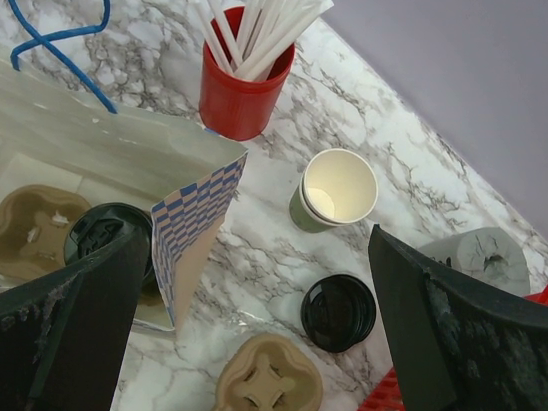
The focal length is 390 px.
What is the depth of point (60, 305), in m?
0.089
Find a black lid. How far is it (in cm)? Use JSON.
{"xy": [337, 306], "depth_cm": 51.1}
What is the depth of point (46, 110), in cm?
30.7
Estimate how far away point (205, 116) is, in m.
0.547
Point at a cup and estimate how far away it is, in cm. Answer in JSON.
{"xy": [235, 106], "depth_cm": 47.9}
